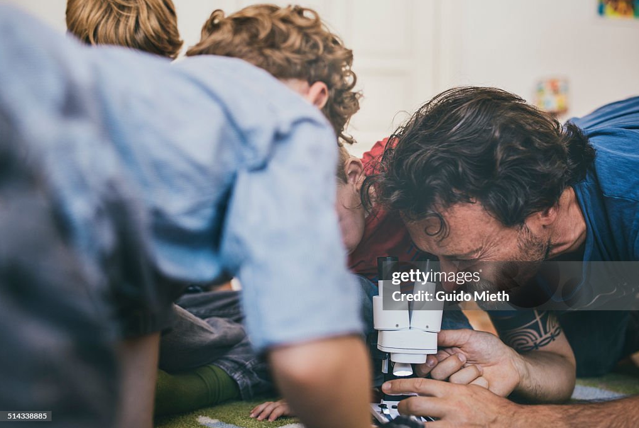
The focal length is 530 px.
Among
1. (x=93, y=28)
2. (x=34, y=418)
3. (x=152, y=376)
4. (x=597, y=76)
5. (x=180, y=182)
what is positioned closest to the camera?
(x=34, y=418)

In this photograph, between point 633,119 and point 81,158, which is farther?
point 633,119

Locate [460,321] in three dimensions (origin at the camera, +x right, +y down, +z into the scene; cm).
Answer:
(21, 16, 78)

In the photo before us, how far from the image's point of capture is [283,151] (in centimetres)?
40

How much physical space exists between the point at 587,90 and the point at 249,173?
4.75 ft

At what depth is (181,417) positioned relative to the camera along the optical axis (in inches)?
31.8

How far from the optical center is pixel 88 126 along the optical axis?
1.14 ft

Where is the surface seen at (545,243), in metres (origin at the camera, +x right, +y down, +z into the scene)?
(0.34, 0.04, 0.79)

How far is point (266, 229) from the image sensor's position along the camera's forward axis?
1.22ft

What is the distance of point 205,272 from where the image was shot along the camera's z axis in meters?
0.42

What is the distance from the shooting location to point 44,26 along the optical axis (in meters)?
0.35

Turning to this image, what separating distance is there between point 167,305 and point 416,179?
400mm

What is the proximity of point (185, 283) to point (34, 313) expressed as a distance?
15 centimetres

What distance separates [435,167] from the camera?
75 cm

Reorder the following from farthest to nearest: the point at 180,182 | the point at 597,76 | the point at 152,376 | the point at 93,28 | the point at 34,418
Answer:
the point at 597,76, the point at 93,28, the point at 152,376, the point at 180,182, the point at 34,418

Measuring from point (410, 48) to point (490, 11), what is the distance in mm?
362

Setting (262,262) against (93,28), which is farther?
(93,28)

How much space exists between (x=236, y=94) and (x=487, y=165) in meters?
0.45

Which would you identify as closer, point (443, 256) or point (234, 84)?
point (234, 84)

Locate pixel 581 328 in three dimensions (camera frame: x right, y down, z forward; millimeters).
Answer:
(489, 214, 985)

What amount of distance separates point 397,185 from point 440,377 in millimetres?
274

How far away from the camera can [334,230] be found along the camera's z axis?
1.28 feet

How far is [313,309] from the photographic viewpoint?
365 millimetres
